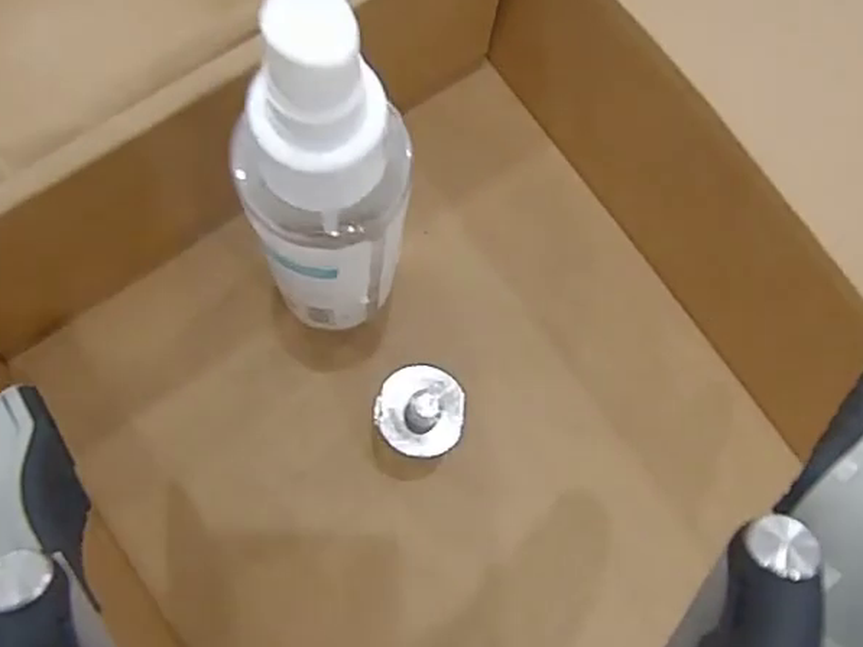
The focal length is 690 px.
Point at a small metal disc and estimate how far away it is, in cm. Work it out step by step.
Location: (419, 412)
Edges: (419, 364), (419, 458)
Size in pixels = 458 − 364 = 94 px
True size ≈ 2.6 cm
Depth = focal length × true size / size in pixels = 690 × 2.6 / 94 = 19.1 cm
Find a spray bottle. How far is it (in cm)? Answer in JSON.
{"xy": [317, 185], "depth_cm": 13.3}
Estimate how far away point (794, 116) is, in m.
0.20
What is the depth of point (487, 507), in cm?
23.1
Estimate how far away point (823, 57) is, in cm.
22.4
